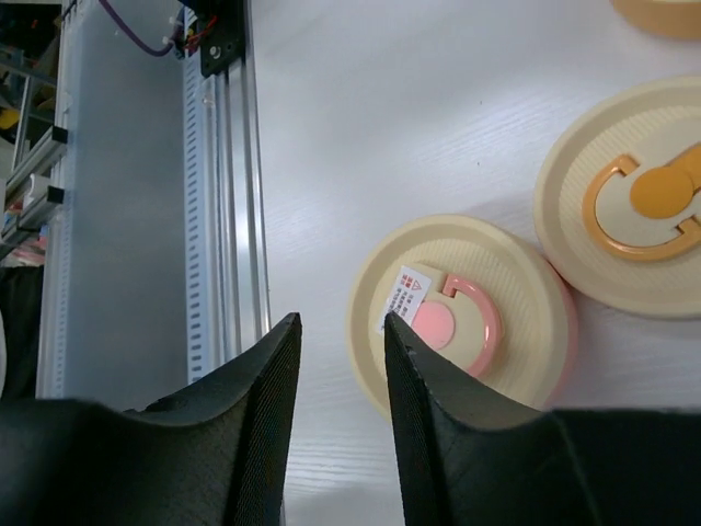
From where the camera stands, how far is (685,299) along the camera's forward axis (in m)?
0.189

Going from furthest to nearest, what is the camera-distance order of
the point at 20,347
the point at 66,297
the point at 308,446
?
the point at 20,347
the point at 66,297
the point at 308,446

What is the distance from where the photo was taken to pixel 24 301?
893 millimetres

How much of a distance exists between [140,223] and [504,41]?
482 mm

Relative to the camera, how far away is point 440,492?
2.62 inches

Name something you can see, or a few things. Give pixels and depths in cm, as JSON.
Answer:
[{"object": "orange handle", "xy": [600, 224], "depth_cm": 21.3}, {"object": "aluminium rail", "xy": [225, 197], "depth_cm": 45.1}]

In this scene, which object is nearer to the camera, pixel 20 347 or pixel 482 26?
pixel 482 26

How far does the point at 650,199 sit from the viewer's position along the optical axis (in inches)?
7.89

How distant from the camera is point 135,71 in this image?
0.642 metres

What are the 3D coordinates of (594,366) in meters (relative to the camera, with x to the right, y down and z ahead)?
(0.127, 0.052, 0.221)

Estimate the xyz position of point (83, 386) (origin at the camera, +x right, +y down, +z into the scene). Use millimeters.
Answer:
(-381, 171, 607)

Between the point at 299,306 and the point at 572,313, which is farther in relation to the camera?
the point at 299,306

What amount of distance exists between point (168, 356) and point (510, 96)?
1.395 feet

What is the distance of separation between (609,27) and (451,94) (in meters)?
0.096

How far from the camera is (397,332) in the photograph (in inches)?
5.03

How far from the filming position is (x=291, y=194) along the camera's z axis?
0.389 metres

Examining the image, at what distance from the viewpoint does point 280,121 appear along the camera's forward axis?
412mm

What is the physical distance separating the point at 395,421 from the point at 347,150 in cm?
26.9
